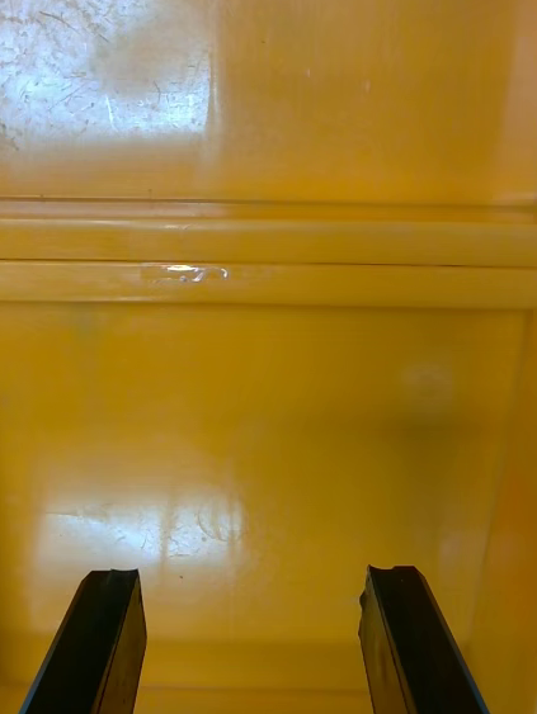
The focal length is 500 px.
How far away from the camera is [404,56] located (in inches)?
8.39

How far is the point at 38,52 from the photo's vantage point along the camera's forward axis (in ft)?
0.693

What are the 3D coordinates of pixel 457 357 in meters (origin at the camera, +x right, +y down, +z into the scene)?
(0.096, 0.000, 0.255)

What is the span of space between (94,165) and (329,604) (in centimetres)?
27.8

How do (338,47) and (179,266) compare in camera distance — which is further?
(338,47)

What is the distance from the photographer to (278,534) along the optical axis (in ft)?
0.948

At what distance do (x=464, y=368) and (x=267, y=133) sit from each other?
5.92 inches

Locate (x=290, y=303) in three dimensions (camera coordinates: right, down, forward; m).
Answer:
(0.008, -0.019, 0.183)

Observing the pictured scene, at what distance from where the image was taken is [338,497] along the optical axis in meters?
0.281

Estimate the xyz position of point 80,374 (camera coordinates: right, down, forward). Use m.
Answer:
(-0.098, 0.009, 0.257)

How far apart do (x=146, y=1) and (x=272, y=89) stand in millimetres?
63

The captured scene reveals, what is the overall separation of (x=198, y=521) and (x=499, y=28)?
283 mm

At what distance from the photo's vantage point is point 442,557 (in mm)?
293

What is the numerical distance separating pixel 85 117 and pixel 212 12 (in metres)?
0.071

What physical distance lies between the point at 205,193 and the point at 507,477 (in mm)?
216

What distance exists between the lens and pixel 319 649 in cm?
31.6

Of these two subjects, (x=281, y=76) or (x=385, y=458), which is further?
(x=385, y=458)

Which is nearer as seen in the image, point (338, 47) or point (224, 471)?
point (338, 47)

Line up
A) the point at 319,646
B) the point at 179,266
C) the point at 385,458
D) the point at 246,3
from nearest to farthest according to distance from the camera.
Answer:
the point at 179,266 → the point at 246,3 → the point at 385,458 → the point at 319,646

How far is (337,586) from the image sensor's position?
0.301 metres

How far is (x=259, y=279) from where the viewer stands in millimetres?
179

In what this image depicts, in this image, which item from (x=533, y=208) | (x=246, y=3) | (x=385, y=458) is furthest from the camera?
(x=385, y=458)

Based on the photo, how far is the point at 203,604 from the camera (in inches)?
12.02
